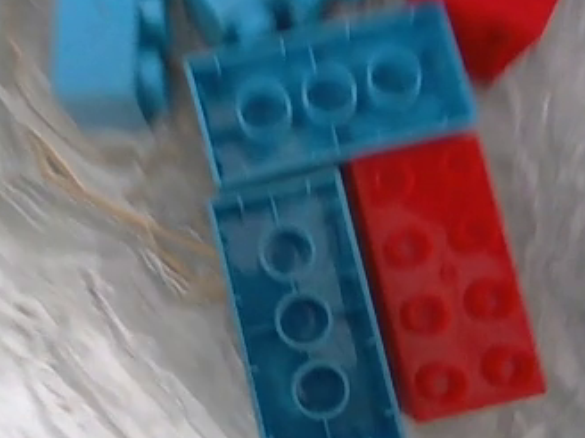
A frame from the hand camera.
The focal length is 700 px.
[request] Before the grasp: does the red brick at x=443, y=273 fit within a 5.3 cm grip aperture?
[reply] yes
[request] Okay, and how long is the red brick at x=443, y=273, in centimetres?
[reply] Somewhere around 6 cm.
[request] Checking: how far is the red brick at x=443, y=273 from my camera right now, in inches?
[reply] Maybe 6 in.
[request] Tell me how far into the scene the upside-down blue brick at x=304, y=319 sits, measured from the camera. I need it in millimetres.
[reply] It's roughly 160 mm from the lens.
